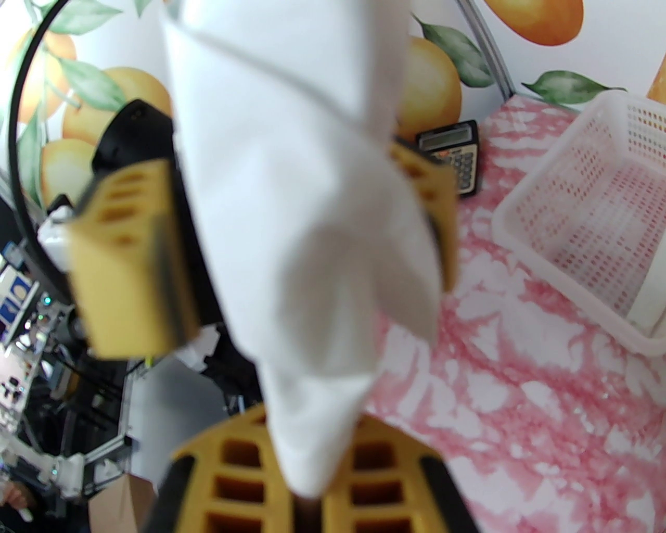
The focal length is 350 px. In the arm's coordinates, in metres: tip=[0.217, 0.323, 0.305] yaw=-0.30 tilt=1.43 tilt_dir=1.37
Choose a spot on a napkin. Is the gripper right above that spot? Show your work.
Napkin: pixel (281, 200)
Going straight down, the gripper lands at: (320, 423)
Gap right in the image ~ 0.036 m (measured parallel to the ground, though from here the point appears left of the landing spot)
Gap up in the image ~ -0.005 m (measured parallel to the ground, though from here the point appears above the landing spot)
Image right, in the arm's axes = (cos(yaw), sin(yaw)) = (cos(-0.30), sin(-0.30)) = (0.955, -0.296)
Image up, in the arm's axes = (-sin(yaw), cos(yaw)) = (0.296, 0.955)
Move = gap right * image right + gap up * image up = 0.036 * (0.955, -0.296) + (-0.005) * (0.296, 0.955) = (0.033, -0.015) m
Goal = tip + move = (0.217, 0.323) + (0.033, -0.015) = (0.250, 0.308) m
Distance to move = sqrt(0.033**2 + (-0.015)**2) = 0.036 m
Lined up (within 0.02 m)? 0.036 >= 0.02, so no
